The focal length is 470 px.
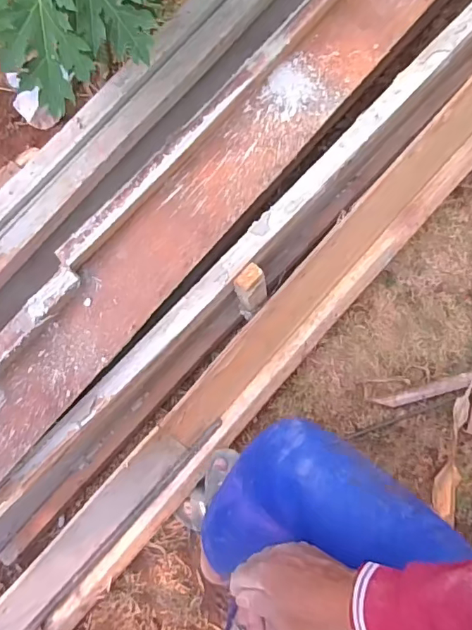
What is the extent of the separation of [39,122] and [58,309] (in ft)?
2.642

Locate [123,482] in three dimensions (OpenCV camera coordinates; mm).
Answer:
(-264, 377, 1057)

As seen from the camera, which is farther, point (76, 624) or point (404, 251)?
point (404, 251)

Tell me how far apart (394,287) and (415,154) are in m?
0.391

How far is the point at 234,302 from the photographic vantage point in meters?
1.204

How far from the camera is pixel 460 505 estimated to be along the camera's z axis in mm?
1342

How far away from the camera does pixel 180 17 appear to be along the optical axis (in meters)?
1.057

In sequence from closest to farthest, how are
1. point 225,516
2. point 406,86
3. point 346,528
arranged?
point 346,528, point 225,516, point 406,86

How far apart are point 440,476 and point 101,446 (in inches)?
35.28

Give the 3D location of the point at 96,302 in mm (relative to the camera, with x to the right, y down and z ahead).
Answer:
(-290, -26, 922)

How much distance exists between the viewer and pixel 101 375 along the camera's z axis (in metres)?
0.921

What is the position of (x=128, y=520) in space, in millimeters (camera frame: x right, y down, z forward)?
(-265, 486, 1114)

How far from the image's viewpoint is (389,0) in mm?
1069

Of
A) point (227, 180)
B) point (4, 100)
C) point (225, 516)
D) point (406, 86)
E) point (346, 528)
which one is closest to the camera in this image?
point (346, 528)

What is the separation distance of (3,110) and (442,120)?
1.268 m

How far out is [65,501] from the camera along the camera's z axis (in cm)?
115.1

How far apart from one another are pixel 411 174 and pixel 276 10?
531mm

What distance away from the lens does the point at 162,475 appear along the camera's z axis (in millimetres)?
1133

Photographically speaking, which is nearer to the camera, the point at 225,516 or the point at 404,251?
the point at 225,516

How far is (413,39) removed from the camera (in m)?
1.499

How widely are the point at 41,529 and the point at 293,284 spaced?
0.865 meters

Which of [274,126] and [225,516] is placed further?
[274,126]

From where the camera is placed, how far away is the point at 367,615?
42.6cm
